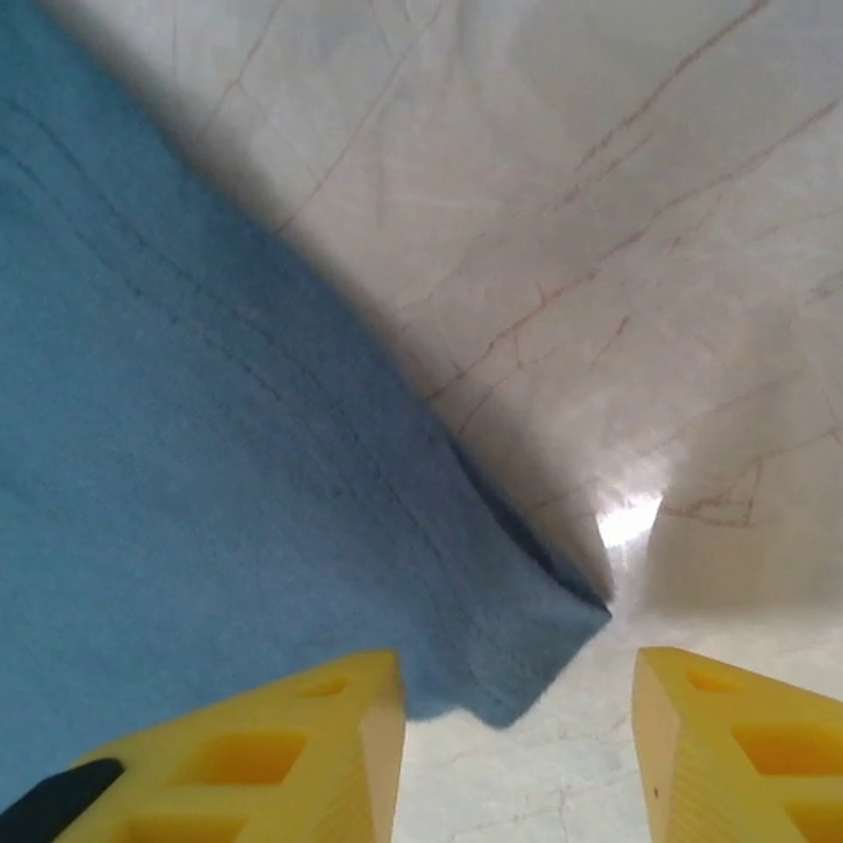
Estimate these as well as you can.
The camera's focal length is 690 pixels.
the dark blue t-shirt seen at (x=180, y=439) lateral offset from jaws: 1.9 inches left
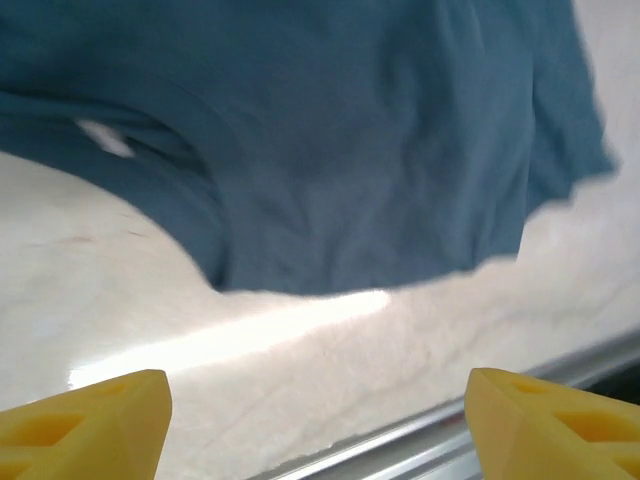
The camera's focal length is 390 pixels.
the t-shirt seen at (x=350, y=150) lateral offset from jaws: 0.8 inches right
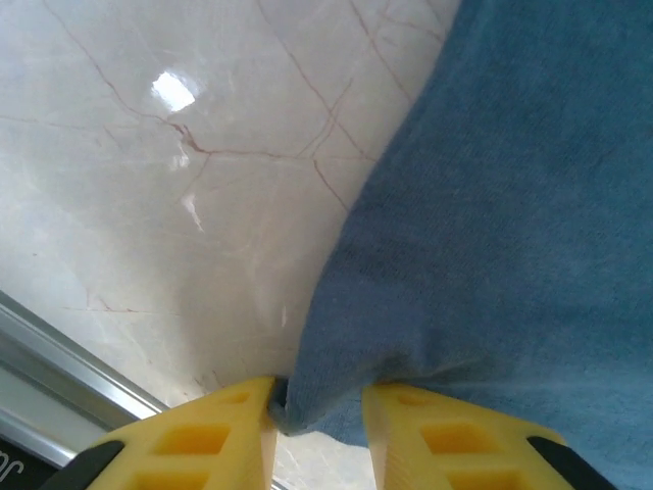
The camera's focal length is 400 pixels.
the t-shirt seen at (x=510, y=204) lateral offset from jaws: 1.2 inches right
